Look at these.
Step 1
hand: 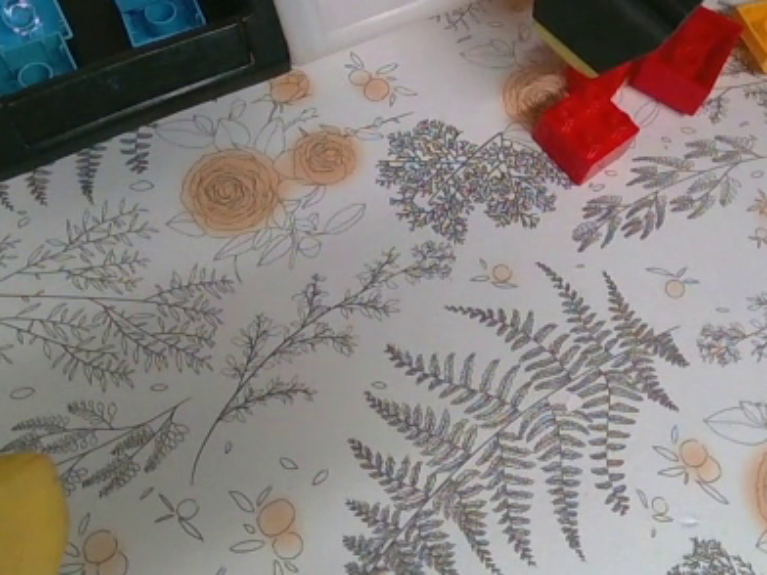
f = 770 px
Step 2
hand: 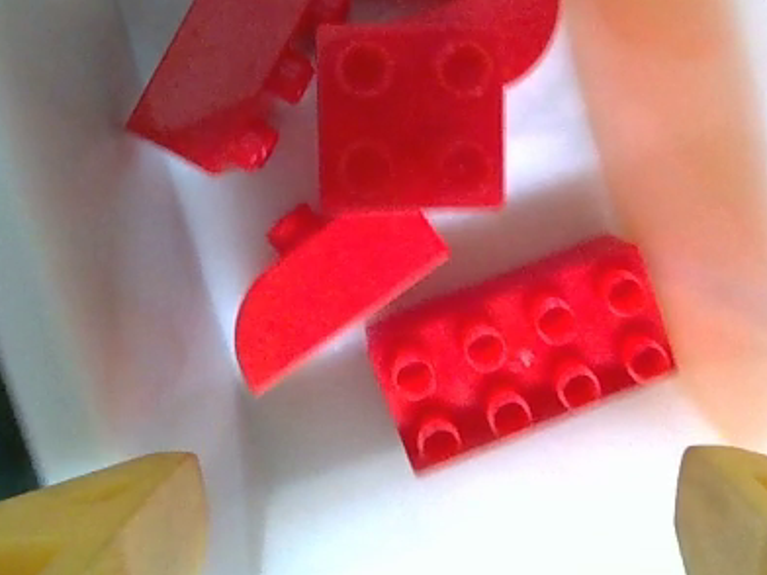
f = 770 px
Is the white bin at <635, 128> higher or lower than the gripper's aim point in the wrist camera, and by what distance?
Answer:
up: 0.017 m
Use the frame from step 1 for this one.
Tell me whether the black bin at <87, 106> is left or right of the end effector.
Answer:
left
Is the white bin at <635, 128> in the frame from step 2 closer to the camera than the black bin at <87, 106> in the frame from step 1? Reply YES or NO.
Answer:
YES
